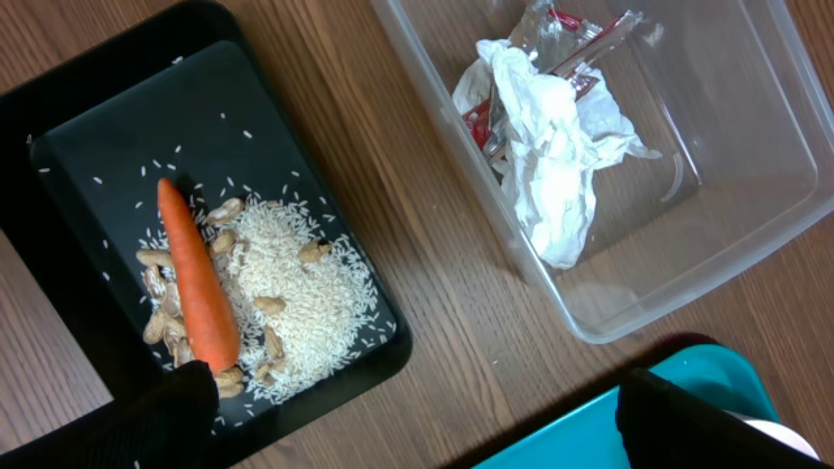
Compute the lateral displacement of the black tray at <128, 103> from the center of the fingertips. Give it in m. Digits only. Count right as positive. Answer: -0.203
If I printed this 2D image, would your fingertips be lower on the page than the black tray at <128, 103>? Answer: yes
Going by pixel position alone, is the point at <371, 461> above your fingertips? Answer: no
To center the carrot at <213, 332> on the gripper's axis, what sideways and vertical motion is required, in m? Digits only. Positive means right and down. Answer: [-0.137, 0.110]
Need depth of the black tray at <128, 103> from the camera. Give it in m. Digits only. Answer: 0.292
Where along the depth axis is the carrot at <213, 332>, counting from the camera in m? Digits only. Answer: 0.281
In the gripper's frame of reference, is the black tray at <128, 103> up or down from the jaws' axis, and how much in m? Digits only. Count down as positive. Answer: -0.027
